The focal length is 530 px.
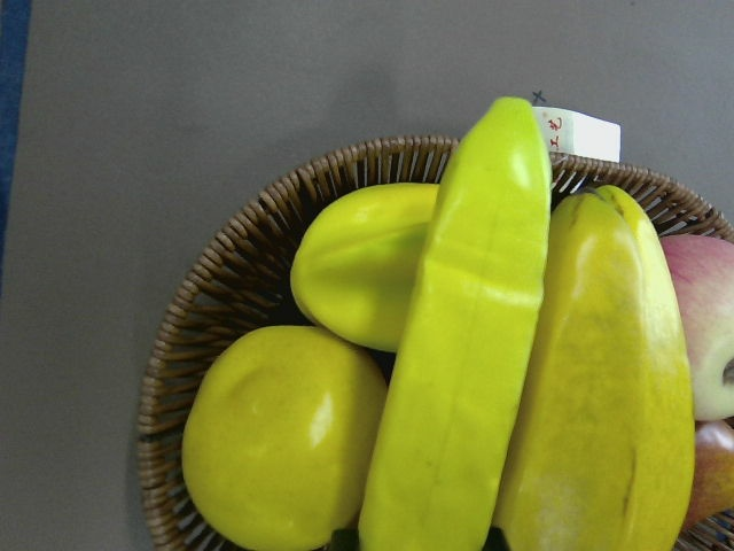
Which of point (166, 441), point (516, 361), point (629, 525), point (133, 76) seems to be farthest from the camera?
point (133, 76)

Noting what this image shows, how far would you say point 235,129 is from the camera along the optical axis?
232 millimetres

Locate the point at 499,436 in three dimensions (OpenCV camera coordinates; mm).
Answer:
(31, 39, 126)

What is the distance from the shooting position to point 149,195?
8.73 inches

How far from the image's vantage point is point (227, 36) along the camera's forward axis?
22.9cm

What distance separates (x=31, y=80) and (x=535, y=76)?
232 millimetres

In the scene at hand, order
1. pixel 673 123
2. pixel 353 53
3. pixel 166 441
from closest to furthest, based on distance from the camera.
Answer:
pixel 166 441
pixel 353 53
pixel 673 123

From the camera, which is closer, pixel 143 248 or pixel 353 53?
pixel 143 248

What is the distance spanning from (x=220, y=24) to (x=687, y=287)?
8.91 inches

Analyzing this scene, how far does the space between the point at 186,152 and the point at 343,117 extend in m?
0.072

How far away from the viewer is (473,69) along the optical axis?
267mm

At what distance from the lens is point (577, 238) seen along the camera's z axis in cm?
17.2

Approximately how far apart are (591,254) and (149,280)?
17.2cm

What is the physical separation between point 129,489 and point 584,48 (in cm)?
31.2

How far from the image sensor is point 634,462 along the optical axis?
0.544 feet

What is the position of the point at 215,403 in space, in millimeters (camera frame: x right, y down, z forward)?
(-51, 44, 178)

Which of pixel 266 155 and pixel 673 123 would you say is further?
pixel 673 123

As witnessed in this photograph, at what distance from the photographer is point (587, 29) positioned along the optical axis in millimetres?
288

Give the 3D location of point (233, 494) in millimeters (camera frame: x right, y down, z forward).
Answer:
(-43, 70, 167)

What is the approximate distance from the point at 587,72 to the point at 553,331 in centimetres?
19.0

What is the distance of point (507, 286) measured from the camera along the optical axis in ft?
0.420

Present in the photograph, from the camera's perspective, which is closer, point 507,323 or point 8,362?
point 507,323

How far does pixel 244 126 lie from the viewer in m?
0.233
